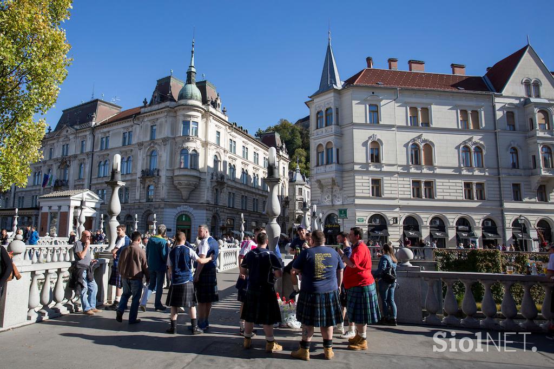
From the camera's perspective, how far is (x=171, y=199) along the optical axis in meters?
40.7

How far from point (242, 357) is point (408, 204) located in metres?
29.2

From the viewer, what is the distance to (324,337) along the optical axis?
536 cm

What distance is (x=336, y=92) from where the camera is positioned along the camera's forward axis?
1315 inches

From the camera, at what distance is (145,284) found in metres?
9.15

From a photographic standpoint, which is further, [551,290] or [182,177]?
[182,177]

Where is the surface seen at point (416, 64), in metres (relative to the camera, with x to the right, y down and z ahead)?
(15.68, -13.43, 37.56)

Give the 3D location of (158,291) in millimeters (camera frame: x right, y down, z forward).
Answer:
(-3144, 2857, 8914)

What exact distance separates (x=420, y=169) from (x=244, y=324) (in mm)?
30625

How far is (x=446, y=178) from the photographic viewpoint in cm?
3253

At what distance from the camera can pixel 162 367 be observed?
4797mm

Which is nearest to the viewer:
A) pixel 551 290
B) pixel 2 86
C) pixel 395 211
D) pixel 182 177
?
pixel 551 290

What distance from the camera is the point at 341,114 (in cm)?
3344

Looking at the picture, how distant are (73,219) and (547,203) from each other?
45.6m

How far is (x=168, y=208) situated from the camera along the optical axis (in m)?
40.2

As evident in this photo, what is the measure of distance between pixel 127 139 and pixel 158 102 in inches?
276

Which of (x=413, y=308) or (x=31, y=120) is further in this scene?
(x=31, y=120)

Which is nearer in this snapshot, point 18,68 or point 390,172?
point 18,68

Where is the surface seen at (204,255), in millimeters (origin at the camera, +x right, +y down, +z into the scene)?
(-1479, 1435, 6812)

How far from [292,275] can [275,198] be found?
2.79 meters

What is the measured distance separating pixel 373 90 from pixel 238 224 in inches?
1038

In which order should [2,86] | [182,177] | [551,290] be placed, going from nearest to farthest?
1. [551,290]
2. [2,86]
3. [182,177]

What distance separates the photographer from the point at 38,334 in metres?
6.21
